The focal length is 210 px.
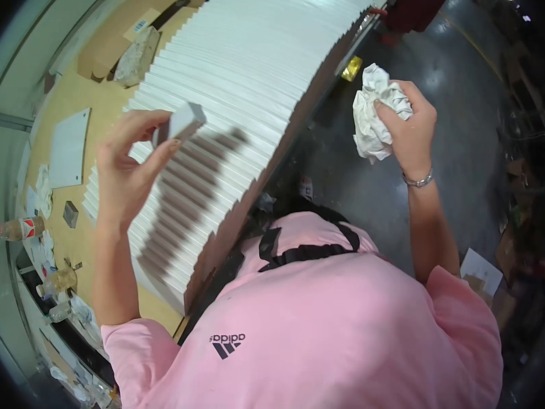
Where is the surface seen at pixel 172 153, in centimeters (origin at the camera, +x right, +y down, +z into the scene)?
(-10.5, -5.3, 19.7)

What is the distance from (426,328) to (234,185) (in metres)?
0.28

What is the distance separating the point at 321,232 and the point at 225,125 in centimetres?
25.1

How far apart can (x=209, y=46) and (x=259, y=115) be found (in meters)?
0.17

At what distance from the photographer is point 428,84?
1314mm

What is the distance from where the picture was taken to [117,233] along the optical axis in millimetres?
177

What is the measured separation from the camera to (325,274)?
9.35 inches

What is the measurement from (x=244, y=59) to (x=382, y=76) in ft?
0.68

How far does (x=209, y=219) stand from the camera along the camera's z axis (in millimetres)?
289

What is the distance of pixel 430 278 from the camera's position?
225 mm

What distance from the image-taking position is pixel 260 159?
28.0cm

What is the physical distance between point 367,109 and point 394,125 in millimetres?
47

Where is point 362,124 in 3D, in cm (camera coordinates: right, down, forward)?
(11.7, -10.4, 24.3)

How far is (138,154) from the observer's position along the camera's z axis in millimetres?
178

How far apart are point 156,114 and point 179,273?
0.23m

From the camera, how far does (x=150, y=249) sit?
29.9cm

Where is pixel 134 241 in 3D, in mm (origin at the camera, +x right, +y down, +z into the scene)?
(-232, 63, 294)

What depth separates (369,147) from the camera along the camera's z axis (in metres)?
0.26
